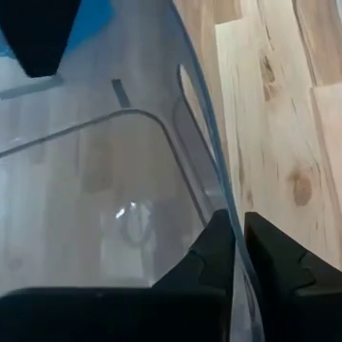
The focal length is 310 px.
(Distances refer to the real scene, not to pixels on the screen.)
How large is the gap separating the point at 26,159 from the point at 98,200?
121mm

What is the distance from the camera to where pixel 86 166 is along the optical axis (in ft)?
1.230

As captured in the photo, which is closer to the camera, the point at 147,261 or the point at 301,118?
the point at 301,118

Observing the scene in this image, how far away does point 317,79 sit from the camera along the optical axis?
11.60 inches

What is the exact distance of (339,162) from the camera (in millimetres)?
269

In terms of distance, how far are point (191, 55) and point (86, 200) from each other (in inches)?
8.08

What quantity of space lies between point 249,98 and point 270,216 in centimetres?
12.6

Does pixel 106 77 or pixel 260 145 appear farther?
pixel 106 77

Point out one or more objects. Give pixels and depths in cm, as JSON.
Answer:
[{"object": "grey translucent basket", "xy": [81, 162], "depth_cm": 37.8}]

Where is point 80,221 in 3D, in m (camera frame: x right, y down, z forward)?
(-0.099, 0.057, 0.359)

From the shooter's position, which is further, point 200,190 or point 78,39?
point 78,39

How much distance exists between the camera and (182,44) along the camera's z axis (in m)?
0.366

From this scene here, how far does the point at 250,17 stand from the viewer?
0.340 metres

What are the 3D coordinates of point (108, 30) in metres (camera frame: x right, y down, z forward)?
(-0.079, -0.181, 0.413)

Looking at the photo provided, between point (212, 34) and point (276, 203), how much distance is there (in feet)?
0.685

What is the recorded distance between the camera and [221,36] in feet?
1.143

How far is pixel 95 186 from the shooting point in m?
0.363

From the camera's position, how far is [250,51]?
0.330 metres
